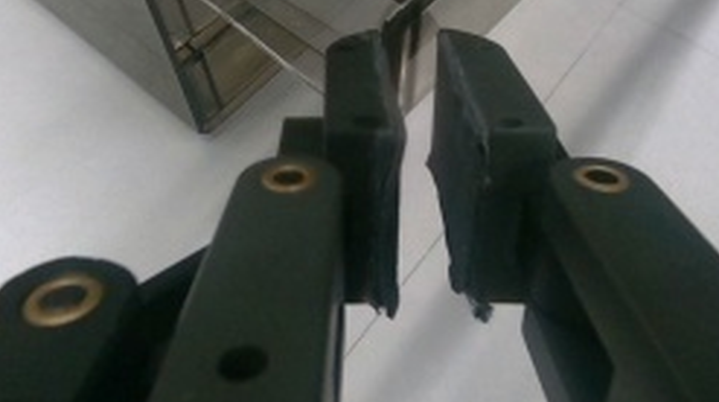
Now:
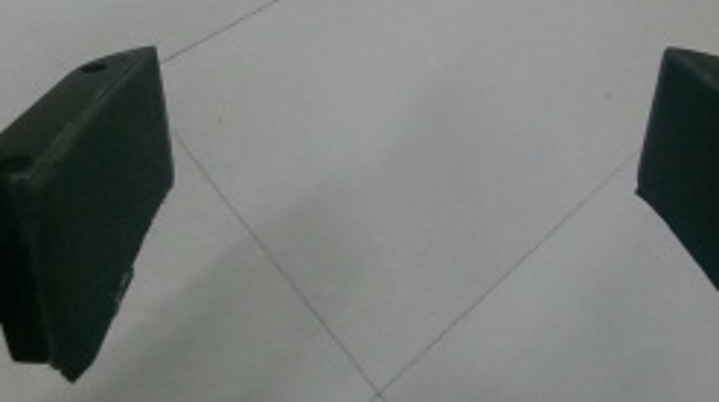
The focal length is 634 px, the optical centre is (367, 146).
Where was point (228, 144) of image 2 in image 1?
out of view
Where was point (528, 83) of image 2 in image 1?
out of view
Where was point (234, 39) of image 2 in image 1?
out of view
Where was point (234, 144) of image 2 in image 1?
out of view
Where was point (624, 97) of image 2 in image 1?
out of view
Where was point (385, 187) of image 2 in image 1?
out of view
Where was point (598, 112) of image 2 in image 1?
out of view
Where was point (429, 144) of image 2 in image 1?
out of view
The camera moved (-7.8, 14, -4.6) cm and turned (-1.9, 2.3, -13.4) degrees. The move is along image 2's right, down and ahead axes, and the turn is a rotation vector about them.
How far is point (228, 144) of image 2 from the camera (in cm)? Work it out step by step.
Same point in image 1: out of view, so can't triangulate
Depth ≈ 14.9 cm
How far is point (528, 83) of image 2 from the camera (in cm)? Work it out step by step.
Same point in image 1: out of view, so can't triangulate
Depth ≈ 17.1 cm
